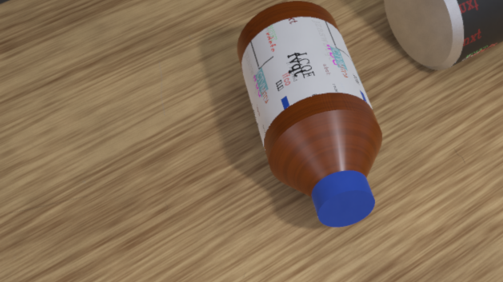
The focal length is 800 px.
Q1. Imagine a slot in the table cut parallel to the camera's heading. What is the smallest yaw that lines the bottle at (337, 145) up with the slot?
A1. 9 deg.

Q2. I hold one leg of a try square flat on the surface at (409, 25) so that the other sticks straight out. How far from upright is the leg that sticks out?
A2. 90 deg.

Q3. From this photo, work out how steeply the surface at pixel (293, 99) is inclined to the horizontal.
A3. 28 deg.

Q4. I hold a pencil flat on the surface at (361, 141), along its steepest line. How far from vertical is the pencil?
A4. 38 deg.

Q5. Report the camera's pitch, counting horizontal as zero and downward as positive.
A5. 48 deg.

